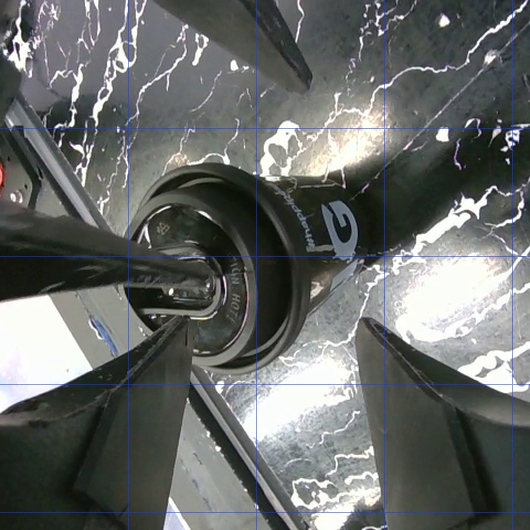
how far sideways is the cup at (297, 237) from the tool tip 0.9 cm to the right.
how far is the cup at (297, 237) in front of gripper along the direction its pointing 3.1 cm.
